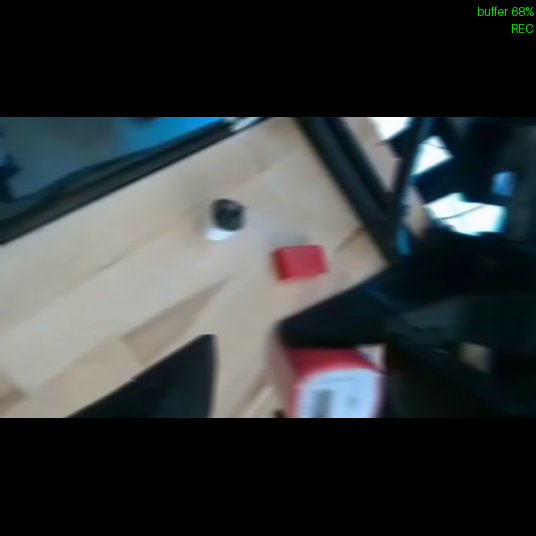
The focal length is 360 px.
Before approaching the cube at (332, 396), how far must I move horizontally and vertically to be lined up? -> 0.7cm to the right, 1.3cm down.
